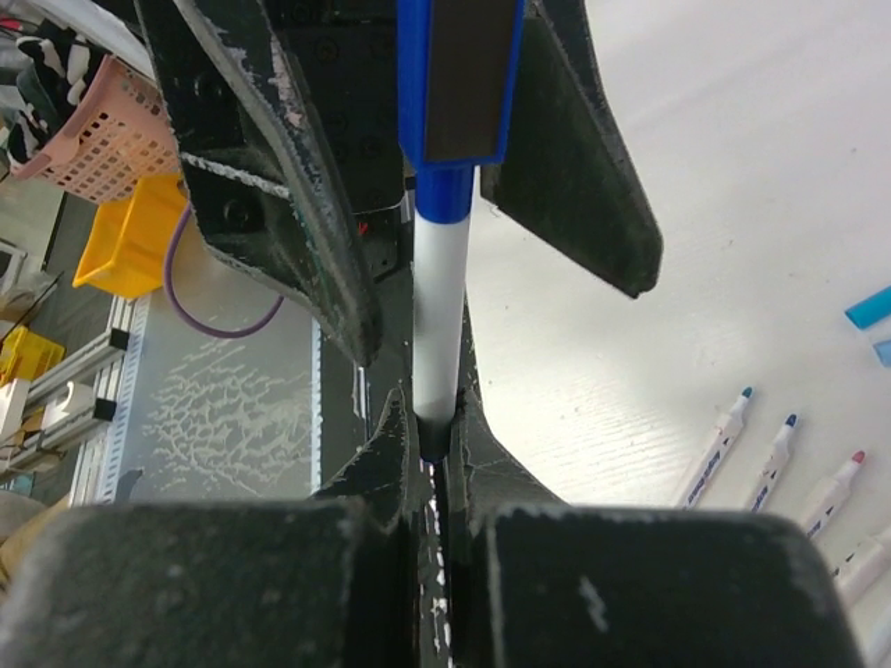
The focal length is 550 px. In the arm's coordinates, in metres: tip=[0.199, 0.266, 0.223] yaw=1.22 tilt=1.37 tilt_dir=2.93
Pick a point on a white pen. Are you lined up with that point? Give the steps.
White pen: pixel (731, 423)
Going straight down, the gripper lands at: (646, 495)
Offset right in the picture ~ 0.052 m
Offset up in the picture ~ 0.032 m
Picture right, in the arm's axes = (cos(yaw), sin(yaw)) = (cos(1.22), sin(1.22)) = (0.344, 0.939)
Picture up, in the arm's axes = (-sin(yaw), cos(yaw)) = (-0.939, 0.344)
Move = offset right * picture right + offset up * picture up = 0.052 * (0.344, 0.939) + 0.032 * (-0.939, 0.344) = (-0.012, 0.060) m
Target = tip + move = (0.199, 0.266) + (-0.012, 0.060) = (0.187, 0.326) m
Length of the move = sqrt((-0.012)**2 + 0.060**2) = 0.061 m
Lined up (within 0.02 m)? 0.061 >= 0.02, so no
